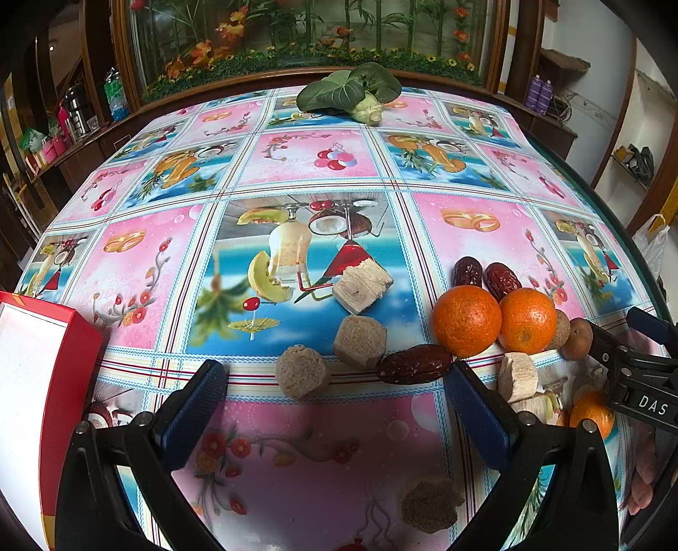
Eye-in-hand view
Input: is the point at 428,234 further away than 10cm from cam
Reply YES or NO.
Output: YES.
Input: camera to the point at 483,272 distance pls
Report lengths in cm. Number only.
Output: 14.6
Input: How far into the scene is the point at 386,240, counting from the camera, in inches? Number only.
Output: 6.3
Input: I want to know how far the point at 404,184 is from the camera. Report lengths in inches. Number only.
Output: 7.8
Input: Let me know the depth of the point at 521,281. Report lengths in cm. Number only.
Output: 14.4
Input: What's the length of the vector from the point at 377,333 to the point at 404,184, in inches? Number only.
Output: 5.6
